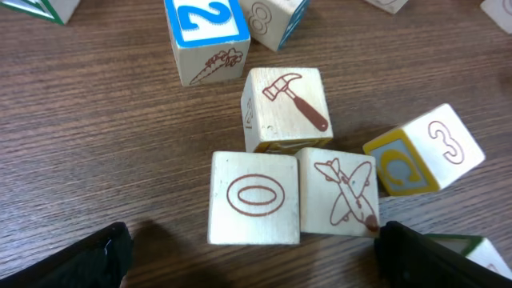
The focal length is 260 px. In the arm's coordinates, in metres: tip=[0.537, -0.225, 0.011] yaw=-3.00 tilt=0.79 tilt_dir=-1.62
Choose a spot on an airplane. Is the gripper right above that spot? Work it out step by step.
Airplane: pixel (343, 194)
Spot straight below the gripper: (253, 236)
Offset right in the image ≈ 0.033 m
Offset up in the image ≈ 0.016 m
Image right, in the arm's axes = (cos(yaw), sin(yaw)) = (cos(-3.00), sin(-3.00)) = (-0.990, -0.141)
Image up, in the arm's axes = (-sin(yaw), cos(yaw)) = (0.141, -0.990)
Move = offset right × image right + offset up × image up = 0.033 × (-0.990, -0.141) + 0.016 × (0.141, -0.990) = (-0.030, -0.020) m
New position = tip + move = (0.537, -0.225) + (-0.030, -0.020) = (0.507, -0.245) m
Length of the move = √((-0.030)² + (-0.020)²) = 0.036 m
Lined up (within 0.02 m)? 0.036 ≥ 0.02, so no
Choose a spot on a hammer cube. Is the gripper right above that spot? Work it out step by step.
Hammer cube: pixel (286, 108)
Spot straight below the gripper: (253, 236)
Offset right in the image ≈ 0.011 m
Offset up in the image ≈ 0.048 m
Image right, in the arm's axes = (cos(yaw), sin(yaw)) = (cos(-3.00), sin(-3.00)) = (-0.990, -0.141)
Image up, in the arm's axes = (-sin(yaw), cos(yaw)) = (0.141, -0.990)
Move = offset right × image right + offset up × image up = 0.011 × (-0.990, -0.141) + 0.048 × (0.141, -0.990) = (-0.004, -0.049) m
New position = tip + move = (0.537, -0.225) + (-0.004, -0.049) = (0.533, -0.274) m
Length of the move = √((-0.004)² + (-0.049)²) = 0.049 m
Lined up (within 0.02 m)? 0.049 ≥ 0.02, so no
